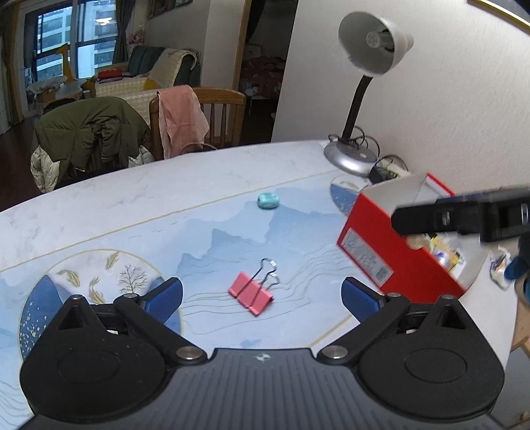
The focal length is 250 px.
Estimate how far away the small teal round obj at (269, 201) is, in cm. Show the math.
Real span ≈ 4.0 cm
Edge pixels: (256, 201), (279, 201)
Span in pixels = 279 − 256 = 23 px
Depth = focal length × real span / span in pixels = 250 × 4.0 / 23 = 43.5 cm
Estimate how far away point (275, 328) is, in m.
0.276
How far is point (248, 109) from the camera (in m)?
3.129
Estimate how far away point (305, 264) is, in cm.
36.0
